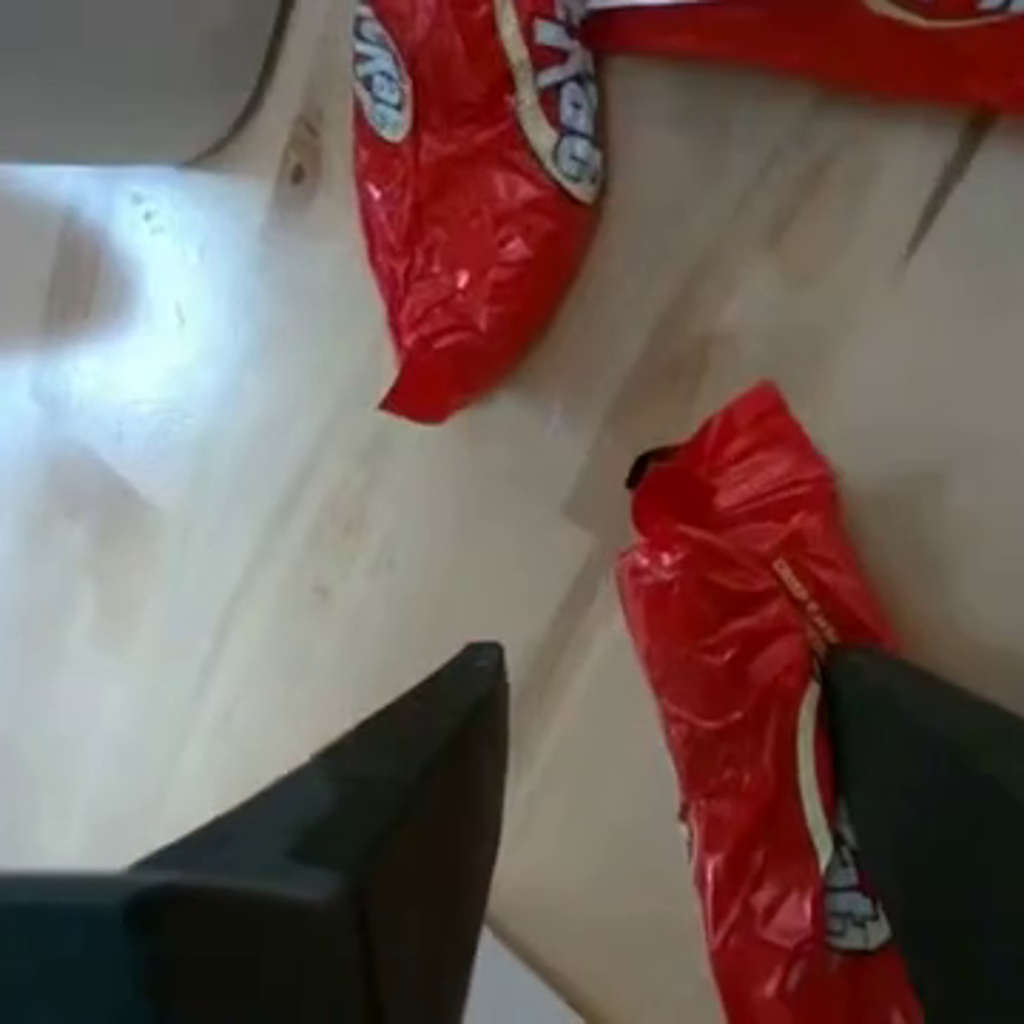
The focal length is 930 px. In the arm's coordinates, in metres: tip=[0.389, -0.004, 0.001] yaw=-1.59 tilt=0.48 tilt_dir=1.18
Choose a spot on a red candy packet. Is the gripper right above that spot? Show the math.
Red candy packet: pixel (769, 723)
Where the gripper would land: (676, 680)
Gap right in the image ≈ 0.013 m
Gap up in the image ≈ -0.002 m
Image right, in the arm's axes = (cos(yaw), sin(yaw)) = (cos(-1.59), sin(-1.59)) = (-0.019, -1.000)
Image up, in the arm's axes = (-sin(yaw), cos(yaw)) = (1.000, -0.019)
Move = gap right · image right + gap up · image up = 0.013 · (-0.019, -1.000) + (-0.002) · (1.000, -0.019) = (-0.002, -0.013) m
Goal = tip + move = (0.389, -0.004) + (-0.002, -0.013) = (0.387, -0.017) m
Length of the move = √((-0.002)² + (-0.013)²) = 0.013 m
Lined up (within 0.02 m)? 0.013 < 0.02, so yes
